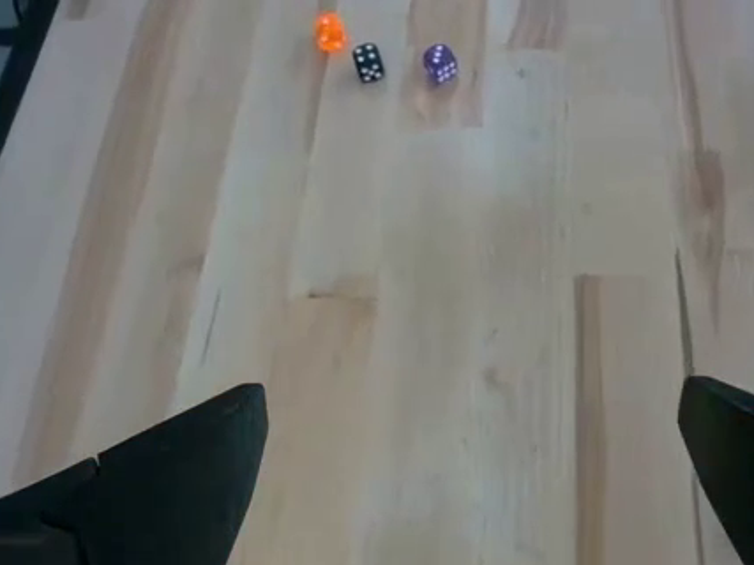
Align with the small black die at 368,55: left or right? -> left
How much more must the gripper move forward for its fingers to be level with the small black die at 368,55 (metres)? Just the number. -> 0.230
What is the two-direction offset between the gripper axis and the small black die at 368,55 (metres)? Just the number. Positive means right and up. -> [-0.045, 0.077]
